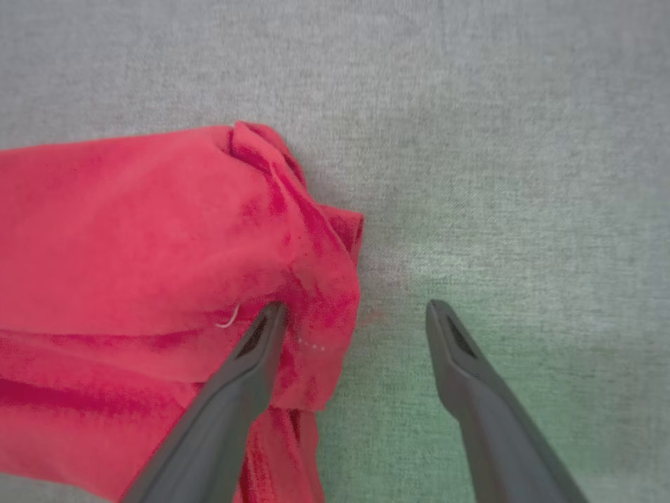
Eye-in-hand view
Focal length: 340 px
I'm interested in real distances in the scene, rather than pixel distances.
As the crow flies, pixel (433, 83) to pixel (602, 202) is 7.5 cm.
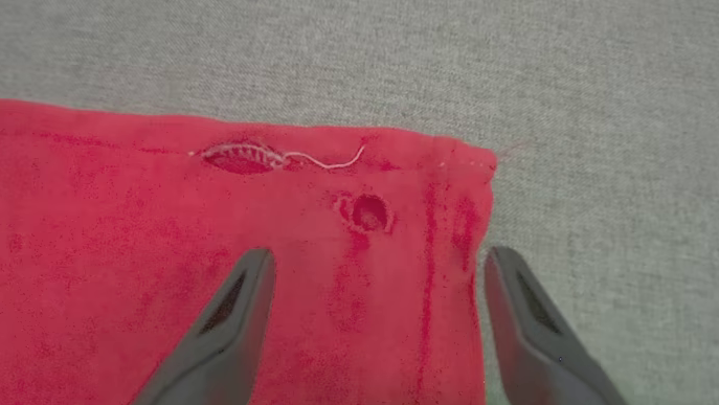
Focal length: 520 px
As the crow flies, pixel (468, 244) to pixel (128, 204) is 9.1 cm.
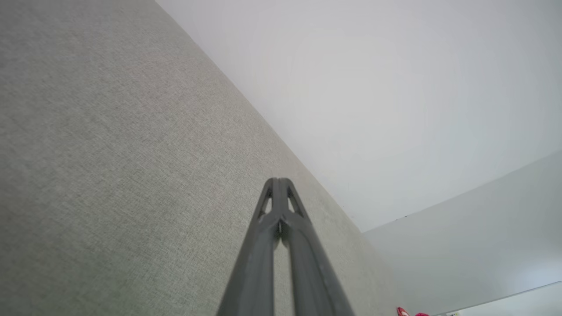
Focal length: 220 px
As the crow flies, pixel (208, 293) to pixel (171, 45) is 33.3 cm.
